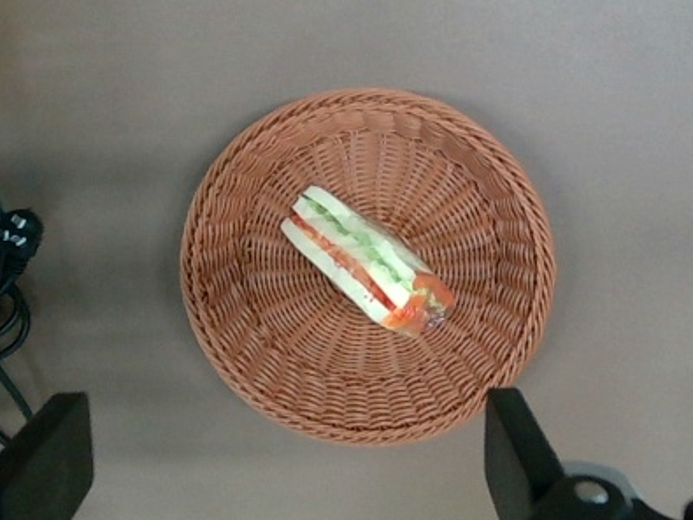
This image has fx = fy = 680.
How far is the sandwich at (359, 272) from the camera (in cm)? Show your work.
Physical span ≈ 5.4 cm
Endpoints: (342, 293), (391, 235)
Span in pixels = sqrt((391 - 342)^2 + (293 - 235)^2) = 76 px
Distance from the camera = focal length * physical span / span in pixels = 680 * 5.4 / 76 = 48.3 cm
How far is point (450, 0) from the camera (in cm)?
54.4
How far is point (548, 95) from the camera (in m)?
0.558
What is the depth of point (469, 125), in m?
0.510
